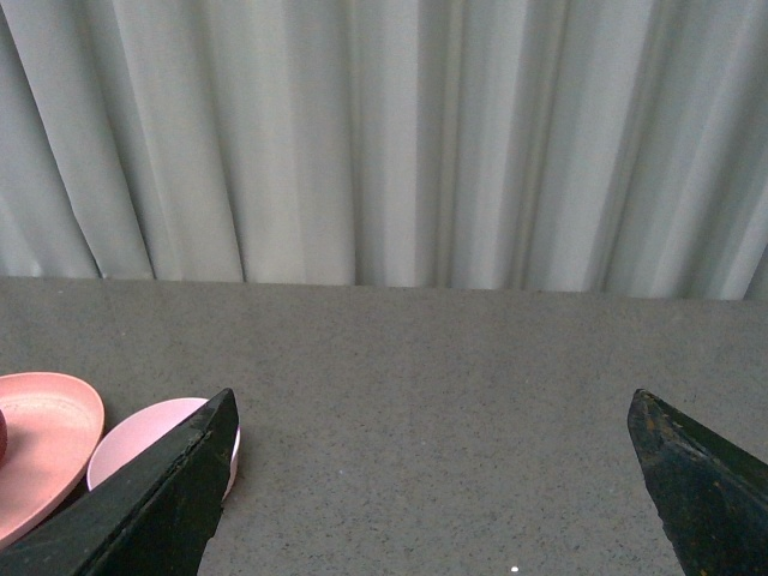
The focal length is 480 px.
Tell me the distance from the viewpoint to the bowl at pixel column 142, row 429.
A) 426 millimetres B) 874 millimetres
A
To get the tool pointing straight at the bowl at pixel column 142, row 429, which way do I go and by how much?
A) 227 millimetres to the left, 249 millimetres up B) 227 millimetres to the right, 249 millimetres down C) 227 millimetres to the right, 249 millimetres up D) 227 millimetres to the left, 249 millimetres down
D
